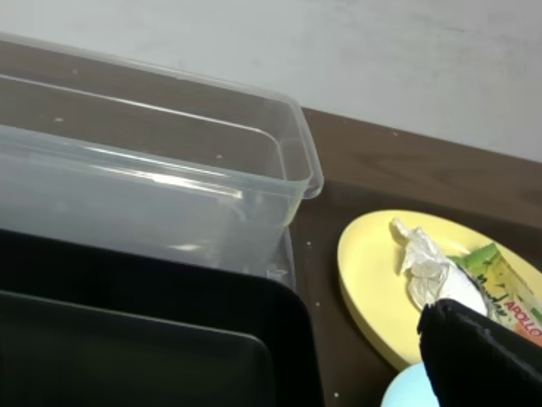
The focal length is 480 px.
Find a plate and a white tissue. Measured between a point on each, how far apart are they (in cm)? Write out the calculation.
Plate: at (386, 314), depth: about 32.8 cm
White tissue: at (438, 282), depth: about 33.0 cm
Offset in the image plane: about 4.3 cm
Depth offset = 33.0 - 32.8 = 0.2 cm
Distance = sqrt(offset in the image plane^2 + depth offset^2) = sqrt(4.3^2 + 0.2^2) = 4.3 cm
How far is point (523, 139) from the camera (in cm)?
61.0
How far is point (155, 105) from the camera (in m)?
0.386
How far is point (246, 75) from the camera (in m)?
0.584
